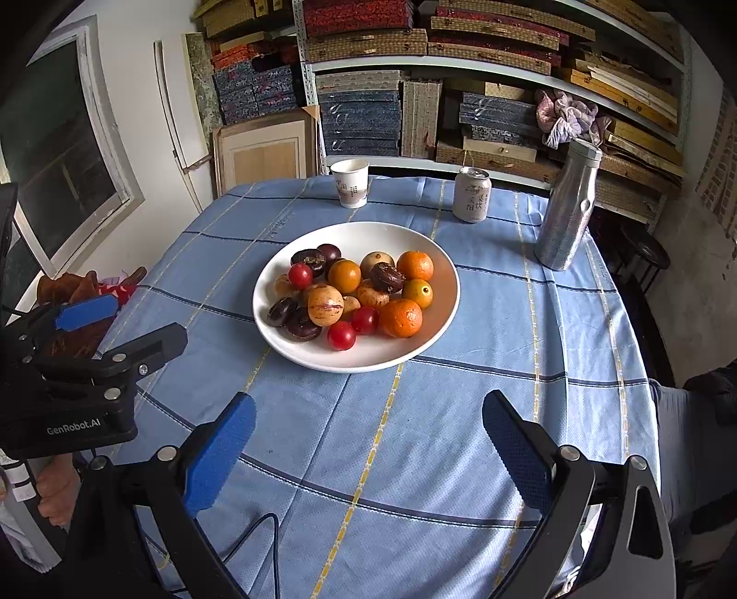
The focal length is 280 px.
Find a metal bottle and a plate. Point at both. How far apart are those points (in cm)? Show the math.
Metal bottle: at (569, 211), depth ≈ 31.6 cm
Plate: at (374, 352), depth ≈ 30.4 cm
Difference in the image plane ≈ 34.0 cm
Depth difference = 31.6 − 30.4 = 1.2 cm
Distance = √(difference in the image plane² + depth difference²) = √(34.0² + 1.2²) = 34.0 cm
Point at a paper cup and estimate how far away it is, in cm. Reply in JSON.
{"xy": [351, 173], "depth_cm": 46.5}
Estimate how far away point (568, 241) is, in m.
0.345
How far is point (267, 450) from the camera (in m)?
0.249
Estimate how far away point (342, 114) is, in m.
1.111
